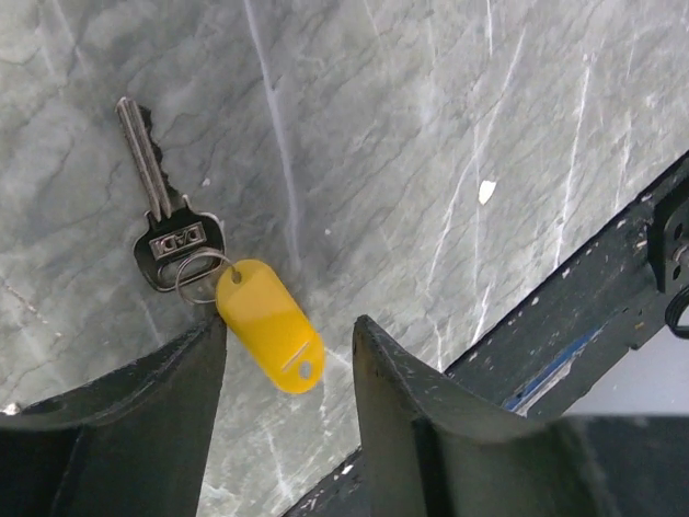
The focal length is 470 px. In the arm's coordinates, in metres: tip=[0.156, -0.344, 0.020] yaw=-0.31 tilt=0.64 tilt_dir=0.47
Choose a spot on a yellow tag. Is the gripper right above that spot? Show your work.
Yellow tag: at (256, 306)
Where the gripper would land: (286, 321)
Offset right in the image ≈ -0.009 m
Offset up in the image ≈ 0.008 m
Image right, in the arm's axes = (cos(yaw), sin(yaw)) = (cos(-0.31), sin(-0.31)) = (0.952, -0.305)
Image up, in the arm's axes = (-sin(yaw), cos(yaw)) = (0.305, 0.952)
Move = offset right × image right + offset up × image up = -0.009 × (0.952, -0.305) + 0.008 × (0.305, 0.952) = (-0.006, 0.010) m
Goal = tip + move = (0.156, -0.344) + (-0.006, 0.010) = (0.150, -0.334) m
Distance to move = √((-0.006)² + 0.010²) = 0.012 m
Lined up (within 0.02 m)? 0.012 < 0.02, so yes
